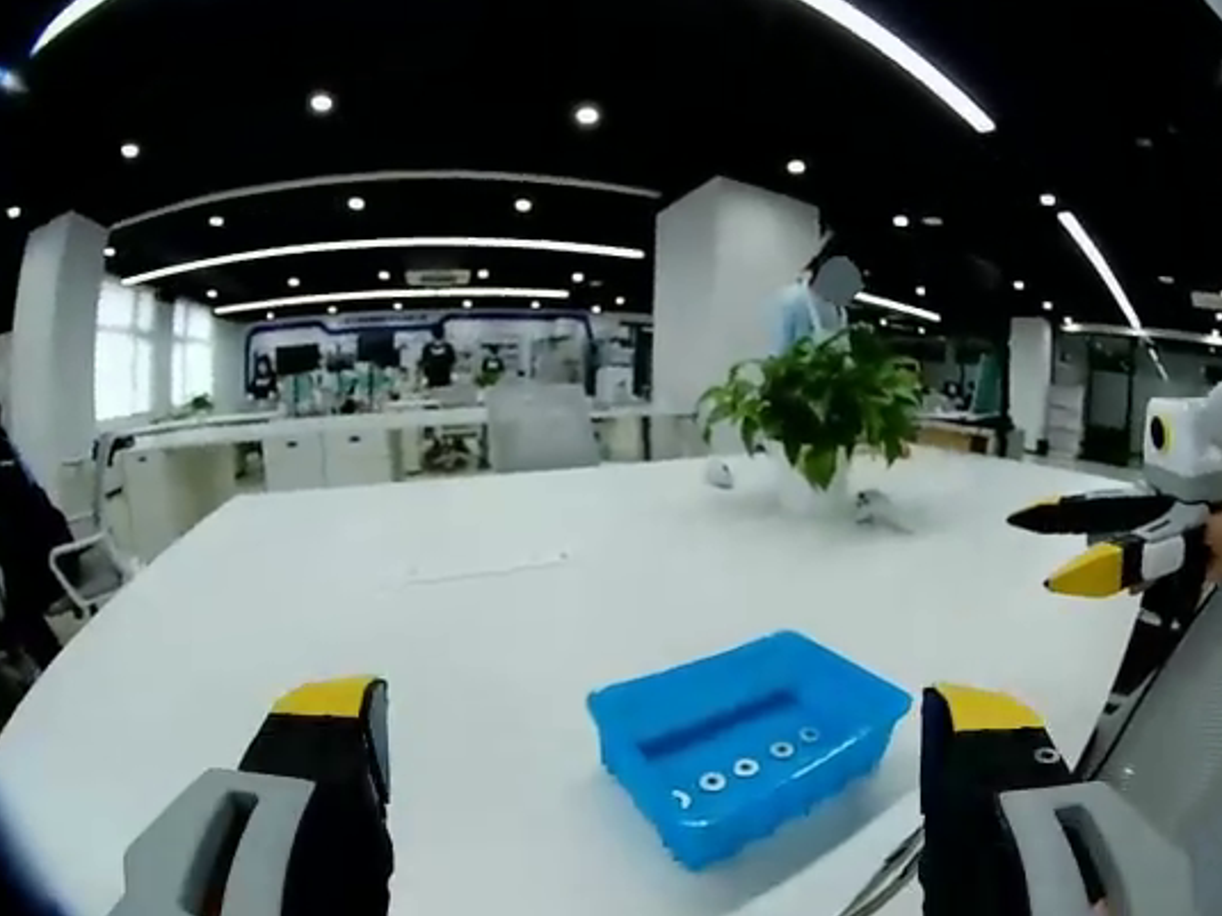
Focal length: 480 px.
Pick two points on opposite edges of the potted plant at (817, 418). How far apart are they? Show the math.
Actual span ≈ 25.9 cm
Opposite edges: (791, 348), (844, 489)
Span in pixels = √((844 − 791)² + (489 − 348)²) = 151 px
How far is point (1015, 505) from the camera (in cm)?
83.5
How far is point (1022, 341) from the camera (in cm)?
428.3
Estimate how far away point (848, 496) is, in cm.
80.7
